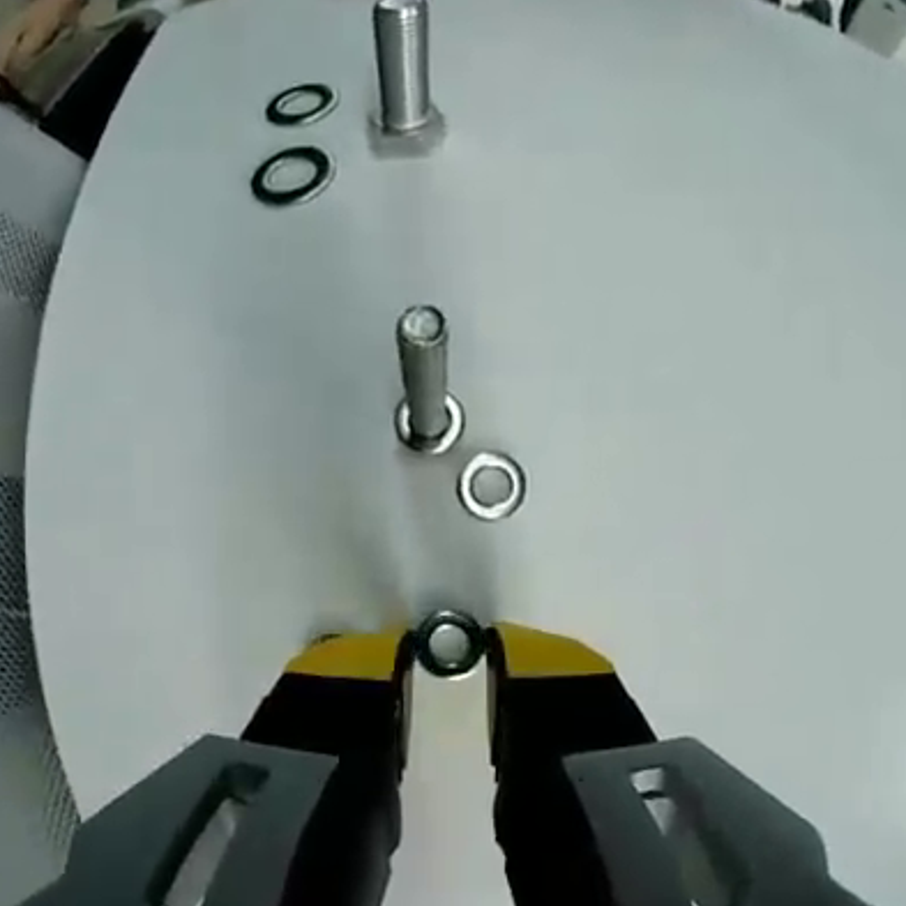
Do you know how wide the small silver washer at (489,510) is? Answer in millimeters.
19 millimetres.

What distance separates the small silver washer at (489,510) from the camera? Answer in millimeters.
133 millimetres.

